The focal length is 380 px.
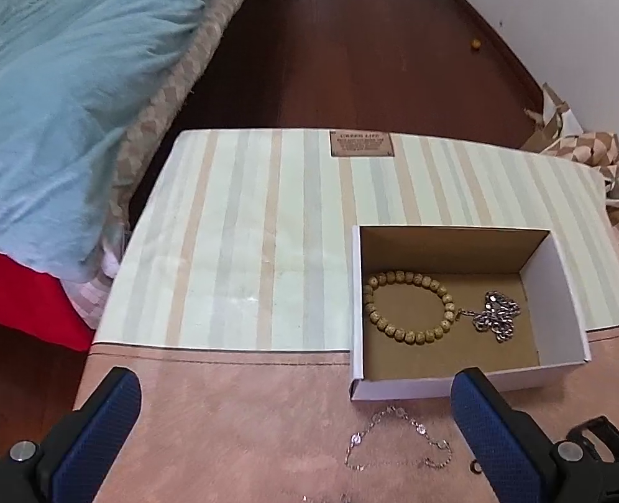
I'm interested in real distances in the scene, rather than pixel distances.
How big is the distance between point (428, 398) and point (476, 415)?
0.215 meters

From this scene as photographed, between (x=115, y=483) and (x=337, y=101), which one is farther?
(x=337, y=101)

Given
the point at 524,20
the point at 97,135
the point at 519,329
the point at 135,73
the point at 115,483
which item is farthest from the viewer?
the point at 524,20

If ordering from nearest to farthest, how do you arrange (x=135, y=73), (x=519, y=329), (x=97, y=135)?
(x=519, y=329), (x=97, y=135), (x=135, y=73)

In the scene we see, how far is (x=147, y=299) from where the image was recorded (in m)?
0.340

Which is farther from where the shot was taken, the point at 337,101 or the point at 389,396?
the point at 337,101

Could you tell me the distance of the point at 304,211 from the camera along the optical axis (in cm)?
39.2

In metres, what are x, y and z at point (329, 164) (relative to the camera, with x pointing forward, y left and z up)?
(0.429, -0.023, 0.099)

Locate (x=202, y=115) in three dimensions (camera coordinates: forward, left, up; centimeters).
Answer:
(122.2, 36.3, 47.1)

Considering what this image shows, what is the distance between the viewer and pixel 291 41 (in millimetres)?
1517

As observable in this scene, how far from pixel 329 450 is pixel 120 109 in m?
0.443

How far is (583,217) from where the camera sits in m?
0.379

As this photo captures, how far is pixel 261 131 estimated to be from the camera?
46.7 centimetres

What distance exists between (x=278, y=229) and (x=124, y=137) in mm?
272

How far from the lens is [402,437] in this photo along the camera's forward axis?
26.6 cm

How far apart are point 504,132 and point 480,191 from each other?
95.8 cm

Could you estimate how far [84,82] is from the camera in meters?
0.356

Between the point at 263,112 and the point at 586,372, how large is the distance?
1.173 m

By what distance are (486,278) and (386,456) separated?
0.618ft

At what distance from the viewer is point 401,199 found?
39.6 cm

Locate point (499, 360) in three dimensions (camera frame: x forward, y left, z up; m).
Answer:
(0.294, -0.166, -0.094)

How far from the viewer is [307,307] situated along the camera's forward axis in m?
0.332

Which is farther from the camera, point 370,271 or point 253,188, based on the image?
point 253,188
